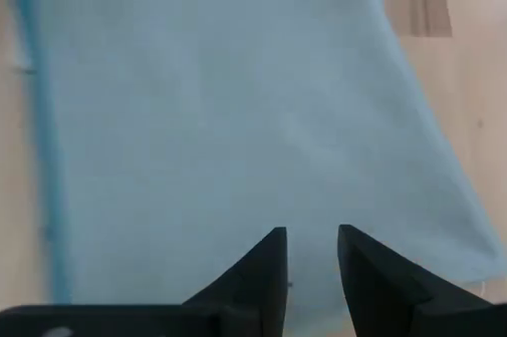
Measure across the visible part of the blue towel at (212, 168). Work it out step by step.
True size: about 18.6 cm
Edge pixels: (40, 168), (460, 168)
Size in the image = 460 - 40 = 420 px
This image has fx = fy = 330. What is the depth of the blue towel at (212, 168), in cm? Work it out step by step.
Distance from the camera = focal length * true size / size in the image = 330 * 18.6 / 420 = 14.6 cm
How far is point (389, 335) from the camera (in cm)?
6.7
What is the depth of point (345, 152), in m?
0.15
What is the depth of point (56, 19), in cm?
16.6
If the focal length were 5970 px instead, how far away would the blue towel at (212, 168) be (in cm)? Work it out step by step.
Distance from the camera = focal length * true size / size in the image = 5970 * 18.6 / 420 = 264.4 cm
